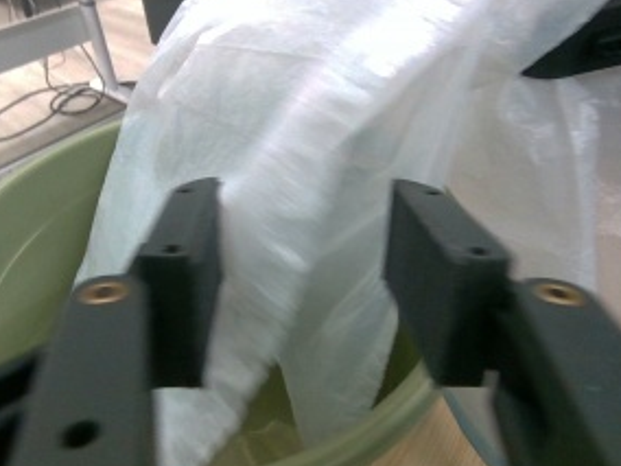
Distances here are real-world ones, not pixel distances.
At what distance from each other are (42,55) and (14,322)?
6.243ft

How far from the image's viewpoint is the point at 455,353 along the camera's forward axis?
0.273ft

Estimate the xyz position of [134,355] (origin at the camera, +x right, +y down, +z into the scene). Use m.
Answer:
(-0.023, 0.016, 0.060)

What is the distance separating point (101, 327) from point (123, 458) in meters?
0.024

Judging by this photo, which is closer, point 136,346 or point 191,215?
point 136,346

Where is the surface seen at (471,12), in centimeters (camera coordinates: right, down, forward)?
(4.8, -6.7, 14.6)

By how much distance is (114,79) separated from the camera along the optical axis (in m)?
1.998

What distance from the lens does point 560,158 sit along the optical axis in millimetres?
174

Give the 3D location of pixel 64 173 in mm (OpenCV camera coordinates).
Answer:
(-129, -31, 240)

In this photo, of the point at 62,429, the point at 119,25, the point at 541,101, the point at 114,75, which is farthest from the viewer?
the point at 119,25

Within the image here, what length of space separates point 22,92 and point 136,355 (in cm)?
247.9

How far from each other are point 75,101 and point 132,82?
269 millimetres

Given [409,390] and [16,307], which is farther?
[16,307]

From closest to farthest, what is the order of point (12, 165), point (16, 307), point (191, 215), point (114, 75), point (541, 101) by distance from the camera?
point (191, 215) → point (541, 101) → point (16, 307) → point (12, 165) → point (114, 75)

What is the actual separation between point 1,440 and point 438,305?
69mm

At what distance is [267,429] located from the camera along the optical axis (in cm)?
31.7

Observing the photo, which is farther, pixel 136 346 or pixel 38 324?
pixel 38 324

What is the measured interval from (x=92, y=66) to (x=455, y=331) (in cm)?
250.9

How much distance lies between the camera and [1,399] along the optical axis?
6.3 cm

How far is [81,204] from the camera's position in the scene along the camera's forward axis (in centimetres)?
25.2

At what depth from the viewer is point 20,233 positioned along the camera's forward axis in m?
0.222

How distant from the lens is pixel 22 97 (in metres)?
2.037

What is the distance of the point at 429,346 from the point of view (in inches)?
3.50
